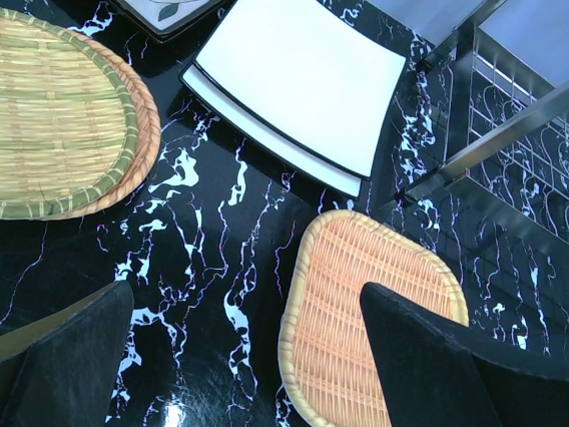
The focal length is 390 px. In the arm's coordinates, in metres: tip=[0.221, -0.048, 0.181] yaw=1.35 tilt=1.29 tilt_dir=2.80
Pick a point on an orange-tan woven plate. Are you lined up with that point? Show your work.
Orange-tan woven plate: pixel (348, 251)
Going straight down, the gripper lands at: (160, 351)
Offset right in the image ≈ 0.160 m
Offset up in the image ≈ 0.097 m
Image right, in the arm's axes = (cos(yaw), sin(yaw)) = (cos(1.35), sin(1.35)) = (0.219, 0.976)
Image up, in the arm's axes = (-sin(yaw), cos(yaw)) = (-0.976, 0.219)
Move = offset right × image right + offset up × image up = 0.160 × (0.219, 0.976) + 0.097 × (-0.976, 0.219) = (-0.060, 0.177) m
Target = tip + move = (0.221, -0.048) + (-0.060, 0.177) = (0.161, 0.129) m
Distance to move = √((-0.060)² + 0.177²) = 0.187 m
Lined up (within 0.02 m)? 0.187 ≥ 0.02, so no
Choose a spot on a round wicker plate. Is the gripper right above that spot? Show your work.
Round wicker plate: pixel (36, 125)
Going straight down, the gripper lands at: (160, 351)
Offset right in the image ≈ -0.115 m
Offset up in the image ≈ 0.158 m
Image right, in the arm's axes = (cos(yaw), sin(yaw)) = (cos(1.35), sin(1.35)) = (0.219, 0.976)
Image up, in the arm's axes = (-sin(yaw), cos(yaw)) = (-0.976, 0.219)
Move = offset right × image right + offset up × image up = -0.115 × (0.219, 0.976) + 0.158 × (-0.976, 0.219) = (-0.179, -0.078) m
Target = tip + move = (0.221, -0.048) + (-0.179, -0.078) = (0.042, -0.126) m
Distance to move = √((-0.179)² + (-0.078)²) = 0.195 m
Lined up (within 0.02 m)? 0.195 ≥ 0.02, so no
